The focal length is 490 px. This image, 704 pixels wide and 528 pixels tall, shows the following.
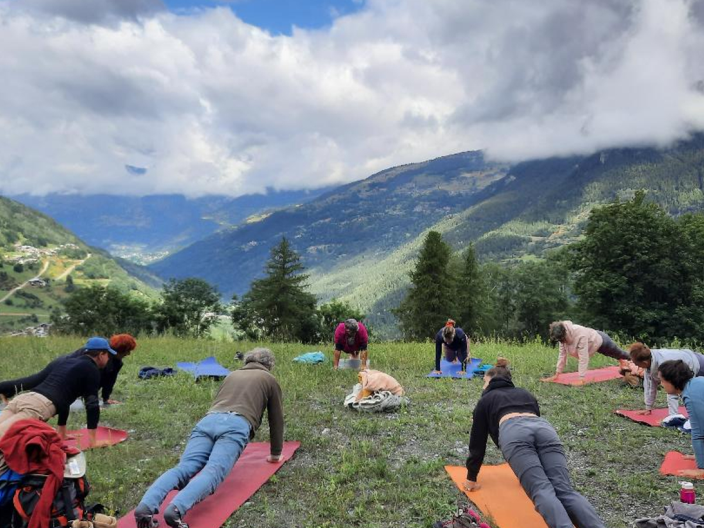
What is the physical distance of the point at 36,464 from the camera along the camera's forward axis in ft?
16.0

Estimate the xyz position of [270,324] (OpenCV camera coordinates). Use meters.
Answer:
(-7.66, 5.76, 47.33)

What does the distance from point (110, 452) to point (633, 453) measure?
26.5 ft

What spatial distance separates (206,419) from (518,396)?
407 cm

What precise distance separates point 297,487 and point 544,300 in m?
60.3

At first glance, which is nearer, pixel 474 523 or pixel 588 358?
pixel 474 523

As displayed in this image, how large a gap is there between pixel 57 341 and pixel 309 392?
499 inches

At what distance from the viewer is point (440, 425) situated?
884 centimetres

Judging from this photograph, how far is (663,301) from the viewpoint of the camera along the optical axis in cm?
3774

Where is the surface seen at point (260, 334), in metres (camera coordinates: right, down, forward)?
(-7.86, 6.16, 43.55)

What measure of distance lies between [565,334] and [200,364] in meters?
10.0

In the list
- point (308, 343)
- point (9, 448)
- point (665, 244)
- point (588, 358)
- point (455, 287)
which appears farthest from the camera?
point (455, 287)

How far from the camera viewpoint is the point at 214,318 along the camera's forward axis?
6026 cm

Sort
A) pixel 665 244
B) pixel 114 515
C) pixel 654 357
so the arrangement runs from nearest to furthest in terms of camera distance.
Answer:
pixel 114 515, pixel 654 357, pixel 665 244

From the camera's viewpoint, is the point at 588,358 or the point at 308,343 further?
the point at 308,343

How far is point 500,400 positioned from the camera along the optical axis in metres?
5.93

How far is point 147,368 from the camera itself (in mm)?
13442

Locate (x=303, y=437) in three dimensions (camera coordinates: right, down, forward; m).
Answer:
(-0.82, 2.98, 8.44)

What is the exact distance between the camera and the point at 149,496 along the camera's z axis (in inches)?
214

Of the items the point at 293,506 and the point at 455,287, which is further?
the point at 455,287

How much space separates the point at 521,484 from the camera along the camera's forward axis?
17.1 feet

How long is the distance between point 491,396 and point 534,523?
1460 millimetres

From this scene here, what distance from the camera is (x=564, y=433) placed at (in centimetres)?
813
